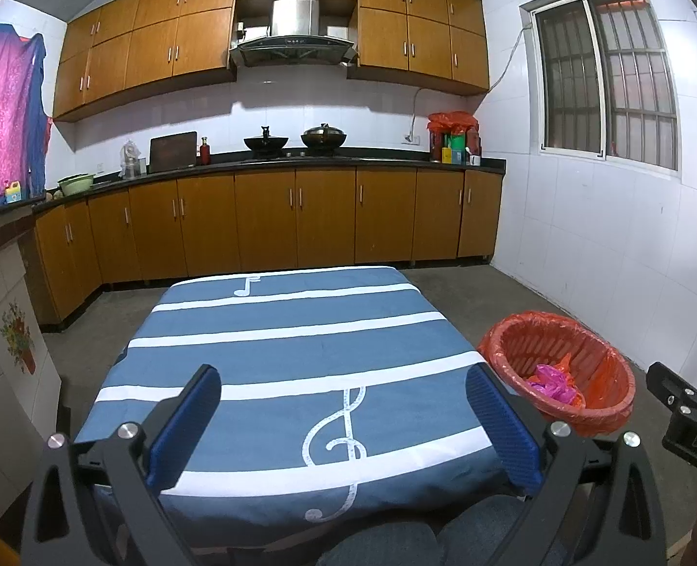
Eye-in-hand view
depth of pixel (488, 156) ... 2.10 meters
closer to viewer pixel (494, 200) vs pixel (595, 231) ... Pixel (595, 231)
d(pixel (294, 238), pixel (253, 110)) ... 1.12 meters
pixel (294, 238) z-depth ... 1.86 meters
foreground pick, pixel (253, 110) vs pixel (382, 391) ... Pixel (382, 391)
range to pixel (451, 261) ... 2.28 meters
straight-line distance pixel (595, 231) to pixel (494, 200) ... 0.92 meters
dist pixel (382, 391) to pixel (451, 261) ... 2.11 meters
